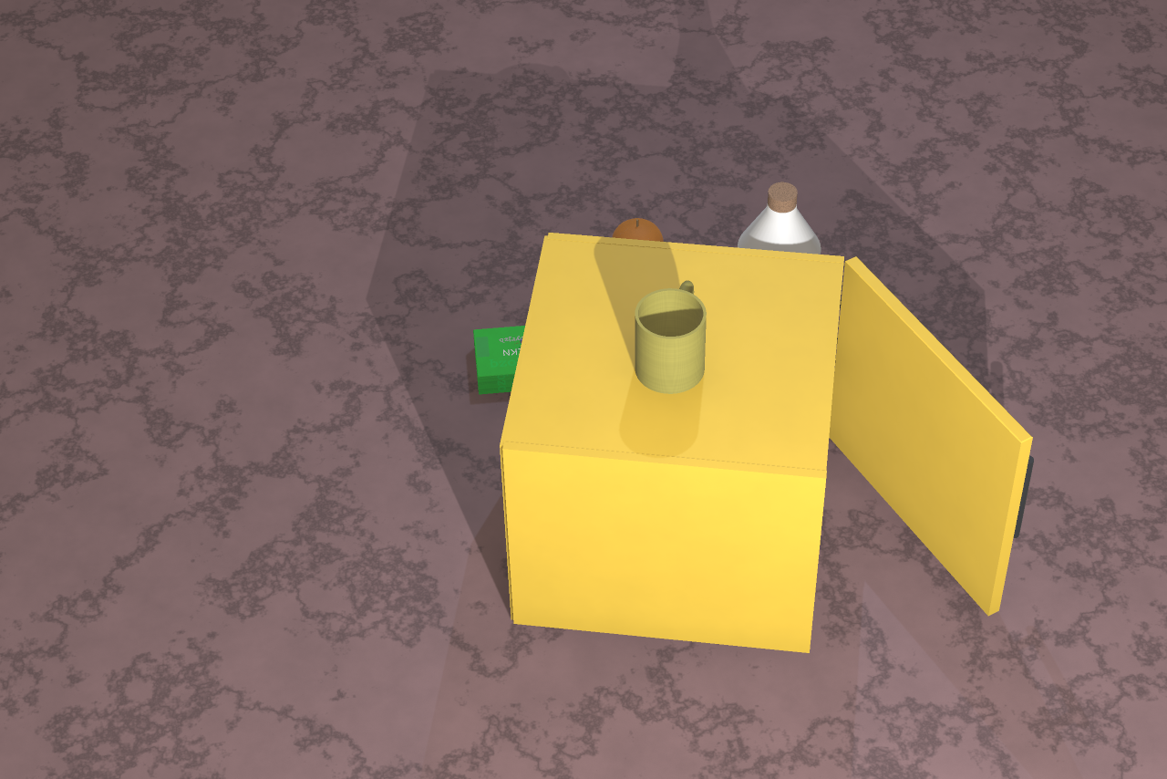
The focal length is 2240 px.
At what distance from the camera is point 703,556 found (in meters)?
2.207

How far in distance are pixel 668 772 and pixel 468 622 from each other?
275 millimetres

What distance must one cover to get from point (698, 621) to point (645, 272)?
36.0 cm

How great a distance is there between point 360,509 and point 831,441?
0.526 meters

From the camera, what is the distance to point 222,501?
2.450 metres

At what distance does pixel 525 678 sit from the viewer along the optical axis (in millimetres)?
2283

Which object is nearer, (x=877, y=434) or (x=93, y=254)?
(x=877, y=434)

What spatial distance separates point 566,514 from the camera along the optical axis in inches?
86.13

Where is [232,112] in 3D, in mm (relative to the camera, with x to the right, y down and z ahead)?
(-454, -358, 2899)

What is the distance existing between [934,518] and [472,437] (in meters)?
0.523

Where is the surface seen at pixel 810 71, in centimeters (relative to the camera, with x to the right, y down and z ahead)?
(29.8, -41.6, 293.7)

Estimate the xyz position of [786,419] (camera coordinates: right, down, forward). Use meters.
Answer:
(0.194, 0.028, 2.151)

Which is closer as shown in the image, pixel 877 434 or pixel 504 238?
pixel 877 434

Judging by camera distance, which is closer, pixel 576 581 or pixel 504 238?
pixel 576 581

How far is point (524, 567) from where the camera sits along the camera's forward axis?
225.9 centimetres

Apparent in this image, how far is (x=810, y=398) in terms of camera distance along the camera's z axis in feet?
7.115

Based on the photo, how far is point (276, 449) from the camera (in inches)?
98.46

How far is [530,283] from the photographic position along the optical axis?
8.776 ft

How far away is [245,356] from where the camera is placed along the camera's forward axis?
8.530 feet

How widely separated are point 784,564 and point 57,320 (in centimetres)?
96.4

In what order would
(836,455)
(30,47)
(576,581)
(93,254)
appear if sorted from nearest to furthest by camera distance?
1. (576,581)
2. (836,455)
3. (93,254)
4. (30,47)

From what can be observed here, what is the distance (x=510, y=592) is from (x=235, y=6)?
112.0 centimetres

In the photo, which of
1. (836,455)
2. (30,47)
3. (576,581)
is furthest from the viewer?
(30,47)
